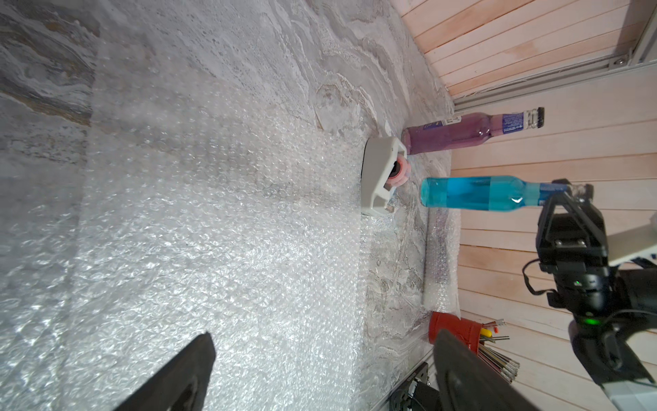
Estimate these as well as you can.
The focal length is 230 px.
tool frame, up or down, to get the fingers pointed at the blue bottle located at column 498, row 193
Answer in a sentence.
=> In gripper coordinates, the vertical direction toward the blue bottle located at column 498, row 193 is down.
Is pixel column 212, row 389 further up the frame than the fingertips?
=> No.
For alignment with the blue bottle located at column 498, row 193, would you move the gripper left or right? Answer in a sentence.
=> For the blue bottle located at column 498, row 193, it's right.
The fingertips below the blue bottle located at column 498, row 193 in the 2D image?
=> Yes.
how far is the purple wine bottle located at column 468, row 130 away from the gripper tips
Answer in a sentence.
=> The gap is 417 mm.
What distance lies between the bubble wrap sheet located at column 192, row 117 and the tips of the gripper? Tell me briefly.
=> 191 mm away.
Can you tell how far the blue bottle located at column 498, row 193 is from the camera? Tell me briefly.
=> Somewhere near 345 mm.
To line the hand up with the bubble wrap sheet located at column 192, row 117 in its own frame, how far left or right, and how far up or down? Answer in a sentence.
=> Go 109 mm to the left and 66 mm up.
